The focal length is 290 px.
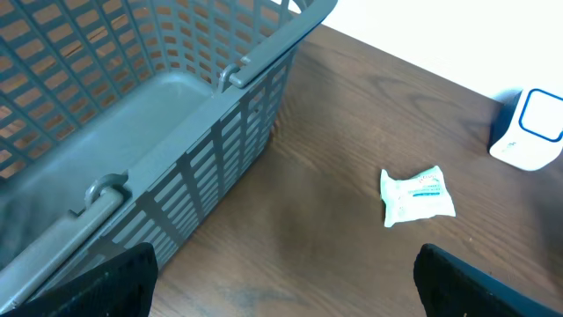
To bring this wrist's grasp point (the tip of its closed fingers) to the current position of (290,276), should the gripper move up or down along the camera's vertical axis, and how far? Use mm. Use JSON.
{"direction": "down", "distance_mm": 127}

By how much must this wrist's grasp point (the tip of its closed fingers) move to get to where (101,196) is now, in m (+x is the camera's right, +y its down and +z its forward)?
(-0.085, -0.016, 0.038)

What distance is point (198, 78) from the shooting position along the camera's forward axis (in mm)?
495

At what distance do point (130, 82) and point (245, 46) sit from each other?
0.21 meters

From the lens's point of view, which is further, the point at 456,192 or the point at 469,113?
the point at 469,113

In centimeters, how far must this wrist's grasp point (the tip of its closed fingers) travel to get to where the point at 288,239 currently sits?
32.7

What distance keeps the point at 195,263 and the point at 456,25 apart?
0.61 meters

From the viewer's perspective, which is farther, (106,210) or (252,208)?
(252,208)

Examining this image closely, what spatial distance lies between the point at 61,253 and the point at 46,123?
346 mm

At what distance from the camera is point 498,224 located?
18.07 inches

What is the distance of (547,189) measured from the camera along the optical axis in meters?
0.50

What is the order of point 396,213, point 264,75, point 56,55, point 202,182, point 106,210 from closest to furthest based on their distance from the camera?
point 106,210 < point 264,75 < point 202,182 < point 56,55 < point 396,213

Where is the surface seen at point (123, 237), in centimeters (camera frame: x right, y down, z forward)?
(-11.0, 5.4, 19.5)

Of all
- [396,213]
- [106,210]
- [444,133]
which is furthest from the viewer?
[444,133]

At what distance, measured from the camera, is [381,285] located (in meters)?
0.40

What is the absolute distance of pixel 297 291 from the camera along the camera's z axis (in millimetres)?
381

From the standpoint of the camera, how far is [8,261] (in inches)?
13.41

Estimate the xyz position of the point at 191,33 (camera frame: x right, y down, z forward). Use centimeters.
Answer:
(-14.2, -19.2, 43.5)

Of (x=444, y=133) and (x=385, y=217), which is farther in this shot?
(x=444, y=133)

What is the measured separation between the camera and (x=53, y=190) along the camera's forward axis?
38.6 centimetres

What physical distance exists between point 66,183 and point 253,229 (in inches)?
10.56

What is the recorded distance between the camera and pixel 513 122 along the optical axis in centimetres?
48.2

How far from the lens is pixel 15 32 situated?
30.9cm

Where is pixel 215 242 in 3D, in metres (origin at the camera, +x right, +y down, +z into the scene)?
(-0.096, 0.117, 0.400)

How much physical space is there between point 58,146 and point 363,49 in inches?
23.12

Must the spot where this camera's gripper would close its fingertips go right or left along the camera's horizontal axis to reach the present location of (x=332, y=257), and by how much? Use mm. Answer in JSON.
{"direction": "right", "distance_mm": 70}

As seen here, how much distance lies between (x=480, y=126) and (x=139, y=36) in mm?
627
